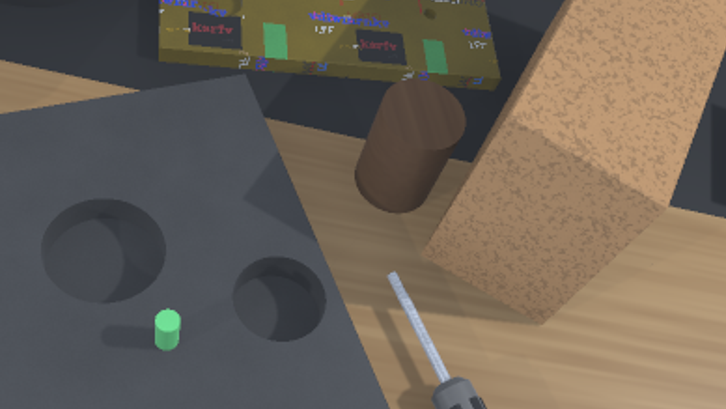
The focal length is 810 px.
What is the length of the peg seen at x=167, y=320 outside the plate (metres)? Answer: 0.016
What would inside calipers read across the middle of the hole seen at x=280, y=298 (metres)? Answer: 0.034
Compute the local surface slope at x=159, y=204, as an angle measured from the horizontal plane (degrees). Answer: 0
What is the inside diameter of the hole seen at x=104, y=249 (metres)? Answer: 0.041
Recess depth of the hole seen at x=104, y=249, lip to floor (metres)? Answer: 0.014
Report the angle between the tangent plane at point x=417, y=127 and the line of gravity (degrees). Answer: 90
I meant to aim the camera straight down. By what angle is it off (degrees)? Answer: 35
